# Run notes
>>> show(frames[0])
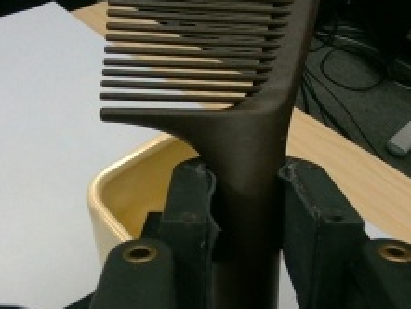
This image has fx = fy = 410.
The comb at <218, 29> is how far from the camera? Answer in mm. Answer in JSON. {"result_mm": 97}
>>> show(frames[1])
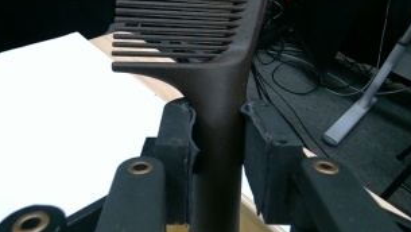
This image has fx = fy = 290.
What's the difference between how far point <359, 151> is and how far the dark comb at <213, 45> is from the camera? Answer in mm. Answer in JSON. {"result_mm": 1226}
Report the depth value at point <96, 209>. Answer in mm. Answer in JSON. {"result_mm": 69}
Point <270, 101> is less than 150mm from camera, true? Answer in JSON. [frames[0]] {"result": true}
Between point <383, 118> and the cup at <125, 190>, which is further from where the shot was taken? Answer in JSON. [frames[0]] {"result": "point <383, 118>"}
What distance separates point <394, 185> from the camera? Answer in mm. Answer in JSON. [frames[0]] {"result_mm": 379}
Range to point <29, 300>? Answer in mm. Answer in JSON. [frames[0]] {"result_mm": 256}
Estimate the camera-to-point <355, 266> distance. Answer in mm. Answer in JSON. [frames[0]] {"result_mm": 70}
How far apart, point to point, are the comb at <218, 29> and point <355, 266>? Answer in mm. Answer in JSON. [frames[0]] {"result_mm": 61}
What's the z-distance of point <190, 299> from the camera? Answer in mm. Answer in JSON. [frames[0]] {"result_mm": 75}
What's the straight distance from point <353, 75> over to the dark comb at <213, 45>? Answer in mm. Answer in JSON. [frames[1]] {"result_mm": 1928}
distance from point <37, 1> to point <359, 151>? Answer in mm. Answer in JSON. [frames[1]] {"result_mm": 1328}
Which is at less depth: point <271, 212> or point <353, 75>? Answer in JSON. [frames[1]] {"result": "point <271, 212>"}
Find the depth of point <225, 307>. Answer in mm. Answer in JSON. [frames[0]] {"result_mm": 97}
